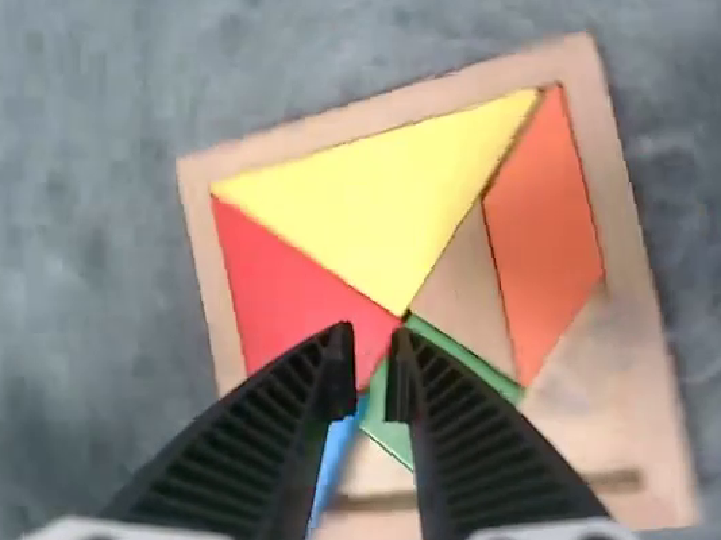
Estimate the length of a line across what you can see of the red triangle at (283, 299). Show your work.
Real size ≈ 3.5 cm
Endpoints: (245, 357), (311, 259)
Apparent size = √((311 - 245)² + (357 - 259)²) = 118 px
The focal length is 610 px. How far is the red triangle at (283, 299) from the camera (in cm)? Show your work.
Distance = focal length · real size / apparent size = 610 · 3.5 / 118 = 18.1 cm
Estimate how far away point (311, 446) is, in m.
0.10
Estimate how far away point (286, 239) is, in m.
0.17
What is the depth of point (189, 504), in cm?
8.1
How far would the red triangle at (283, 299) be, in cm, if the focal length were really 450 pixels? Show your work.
Distance = focal length · real size / apparent size = 450 · 3.5 / 118 = 13.3 cm
